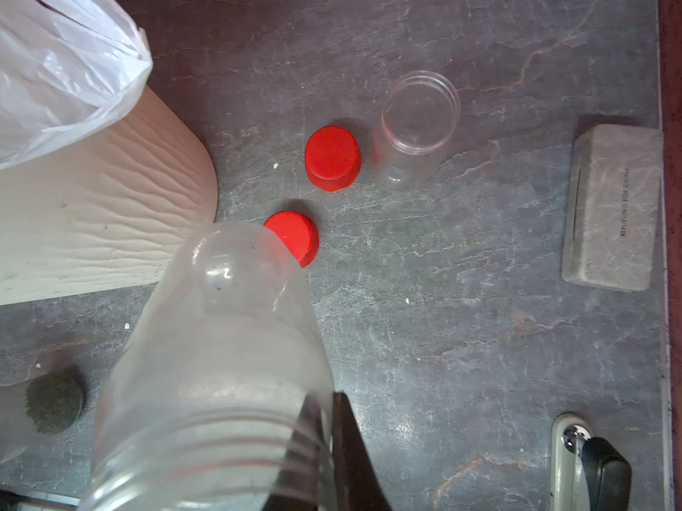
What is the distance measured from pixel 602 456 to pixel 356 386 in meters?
0.232

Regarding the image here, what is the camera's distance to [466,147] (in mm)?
363

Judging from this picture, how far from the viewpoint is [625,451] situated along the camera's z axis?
0.335m

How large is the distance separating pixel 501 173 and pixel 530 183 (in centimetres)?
3.4

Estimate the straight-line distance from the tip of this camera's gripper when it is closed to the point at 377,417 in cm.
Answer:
29.0

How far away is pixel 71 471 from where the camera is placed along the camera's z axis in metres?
0.364

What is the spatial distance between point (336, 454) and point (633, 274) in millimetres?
383

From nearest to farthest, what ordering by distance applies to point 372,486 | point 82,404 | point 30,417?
point 372,486
point 30,417
point 82,404

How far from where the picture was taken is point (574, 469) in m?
0.325

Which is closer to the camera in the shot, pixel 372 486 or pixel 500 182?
pixel 372 486

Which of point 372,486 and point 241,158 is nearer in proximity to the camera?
point 372,486

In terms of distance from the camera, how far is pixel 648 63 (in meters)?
0.361

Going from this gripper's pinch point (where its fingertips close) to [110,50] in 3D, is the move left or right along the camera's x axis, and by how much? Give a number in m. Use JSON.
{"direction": "left", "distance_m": 0.111}

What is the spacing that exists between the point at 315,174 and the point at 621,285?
339 mm

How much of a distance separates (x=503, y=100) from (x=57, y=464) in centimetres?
73.0

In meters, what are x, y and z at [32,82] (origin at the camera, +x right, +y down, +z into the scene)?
(-0.149, -0.078, 0.126)

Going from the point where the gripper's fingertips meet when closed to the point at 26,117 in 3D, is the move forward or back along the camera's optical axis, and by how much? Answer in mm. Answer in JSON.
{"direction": "forward", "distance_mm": 29}

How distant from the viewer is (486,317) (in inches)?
13.80

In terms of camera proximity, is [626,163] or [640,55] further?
[640,55]

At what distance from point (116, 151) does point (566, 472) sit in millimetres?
511

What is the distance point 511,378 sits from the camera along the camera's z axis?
34.5cm

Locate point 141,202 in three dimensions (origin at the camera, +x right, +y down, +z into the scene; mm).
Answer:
(-173, -43, 236)

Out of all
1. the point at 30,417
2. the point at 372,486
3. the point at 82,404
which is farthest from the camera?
the point at 82,404

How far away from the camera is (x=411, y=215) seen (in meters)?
0.362

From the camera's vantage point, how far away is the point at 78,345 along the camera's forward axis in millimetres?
374

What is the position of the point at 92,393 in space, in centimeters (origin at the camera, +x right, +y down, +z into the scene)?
(-33.8, 17.4, 36.9)

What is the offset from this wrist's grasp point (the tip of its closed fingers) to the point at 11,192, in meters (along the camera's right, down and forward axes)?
(-0.171, -0.081, 0.045)
